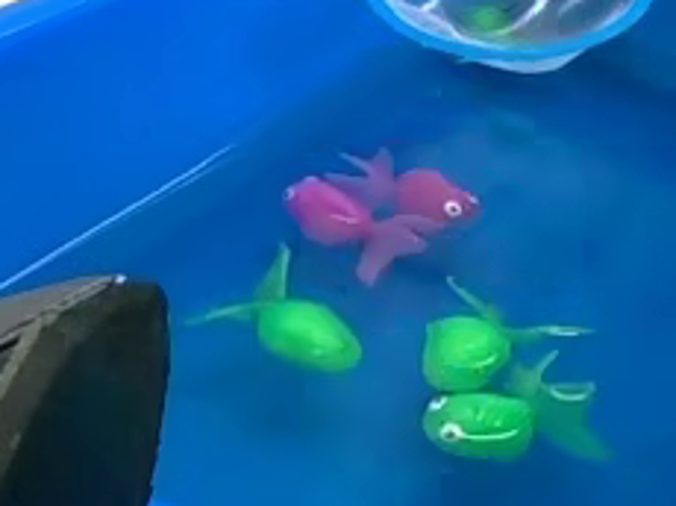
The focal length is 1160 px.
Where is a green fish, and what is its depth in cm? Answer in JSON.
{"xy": [301, 333], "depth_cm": 24.0}
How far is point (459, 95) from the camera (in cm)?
34.3
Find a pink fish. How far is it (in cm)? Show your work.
Position in the image: (327, 216)
Endpoints: (290, 210), (405, 254)
Apparent span = sqrt((405 - 290)^2 + (254 - 210)^2) = 123 px
True span ≈ 3.0 cm
Depth = focal length * true span / apparent span = 1160 * 3.0 / 123 = 28.3 cm
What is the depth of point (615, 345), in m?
0.263
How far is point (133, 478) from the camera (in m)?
0.094
